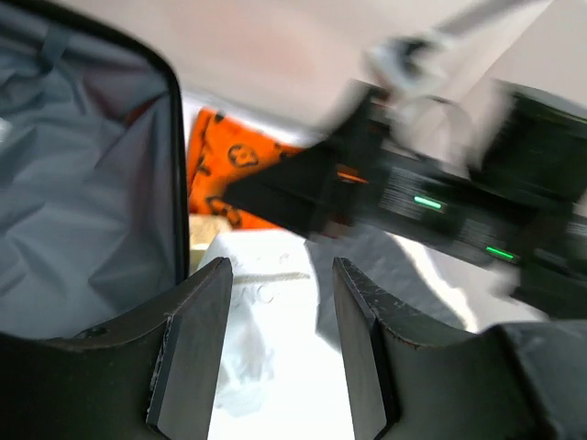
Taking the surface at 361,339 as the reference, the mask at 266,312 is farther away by 272 millimetres.
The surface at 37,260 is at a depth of 339 millimetres.
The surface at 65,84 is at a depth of 454 millimetres.
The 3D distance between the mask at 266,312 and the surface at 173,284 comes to 94 millimetres.
